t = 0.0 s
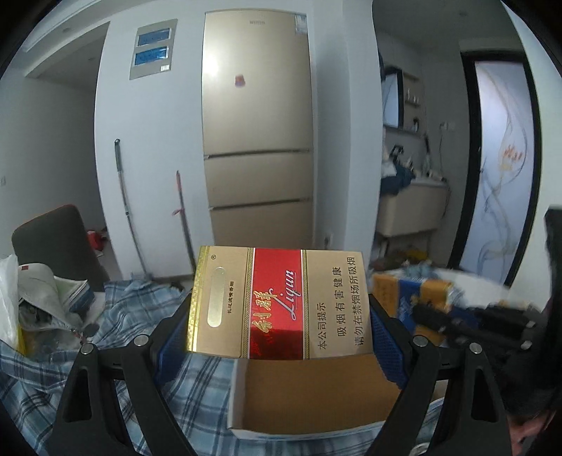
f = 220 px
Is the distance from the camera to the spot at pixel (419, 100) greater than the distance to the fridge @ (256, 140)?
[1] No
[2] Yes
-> [2] Yes
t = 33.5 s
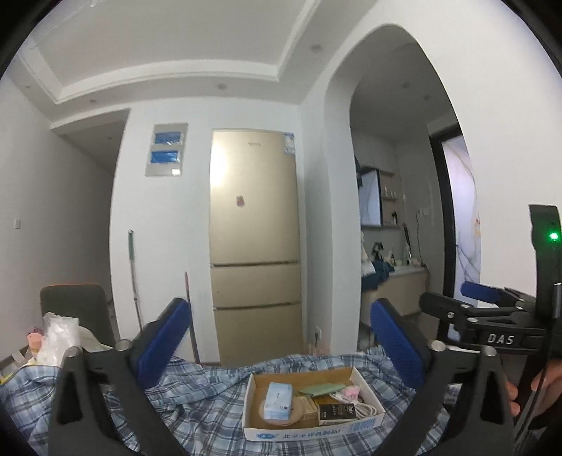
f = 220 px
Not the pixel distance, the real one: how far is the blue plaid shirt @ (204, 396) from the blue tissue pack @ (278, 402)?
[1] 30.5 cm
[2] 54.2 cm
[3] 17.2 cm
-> [3] 17.2 cm
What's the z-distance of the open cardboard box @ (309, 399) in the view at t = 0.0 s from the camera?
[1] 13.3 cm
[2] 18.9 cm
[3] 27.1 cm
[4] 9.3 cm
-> [2] 18.9 cm
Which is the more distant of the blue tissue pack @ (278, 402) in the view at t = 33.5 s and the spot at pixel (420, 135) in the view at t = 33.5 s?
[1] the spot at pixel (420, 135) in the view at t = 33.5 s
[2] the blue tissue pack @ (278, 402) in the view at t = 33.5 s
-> [1] the spot at pixel (420, 135) in the view at t = 33.5 s
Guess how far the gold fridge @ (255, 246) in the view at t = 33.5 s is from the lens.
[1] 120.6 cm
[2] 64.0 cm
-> [1] 120.6 cm
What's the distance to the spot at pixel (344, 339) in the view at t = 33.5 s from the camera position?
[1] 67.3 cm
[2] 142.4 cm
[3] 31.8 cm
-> [2] 142.4 cm
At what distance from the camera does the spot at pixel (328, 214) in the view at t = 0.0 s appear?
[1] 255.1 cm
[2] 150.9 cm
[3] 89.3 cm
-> [2] 150.9 cm
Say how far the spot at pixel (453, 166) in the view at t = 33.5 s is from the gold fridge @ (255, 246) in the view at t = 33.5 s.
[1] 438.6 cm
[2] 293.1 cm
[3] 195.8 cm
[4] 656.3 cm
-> [3] 195.8 cm
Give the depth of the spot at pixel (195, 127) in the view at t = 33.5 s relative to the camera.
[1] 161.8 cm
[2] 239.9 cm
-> [1] 161.8 cm
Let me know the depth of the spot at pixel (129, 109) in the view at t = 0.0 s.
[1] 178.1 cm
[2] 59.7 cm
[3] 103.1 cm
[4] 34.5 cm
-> [3] 103.1 cm
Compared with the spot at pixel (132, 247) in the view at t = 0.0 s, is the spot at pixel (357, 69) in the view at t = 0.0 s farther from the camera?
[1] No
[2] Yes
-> [1] No
